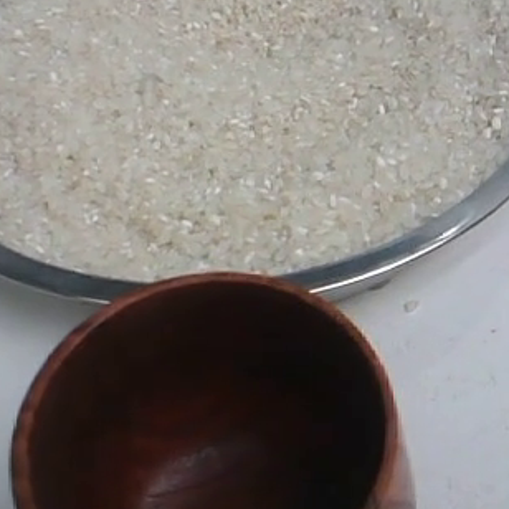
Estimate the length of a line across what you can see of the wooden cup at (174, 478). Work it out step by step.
Real size ~ 6.6 cm
Opposite edges: (12, 478), (410, 478)
Apparent size = 410 - 12 = 398 px
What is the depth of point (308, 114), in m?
0.271
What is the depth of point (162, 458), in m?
0.188
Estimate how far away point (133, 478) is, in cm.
18.4
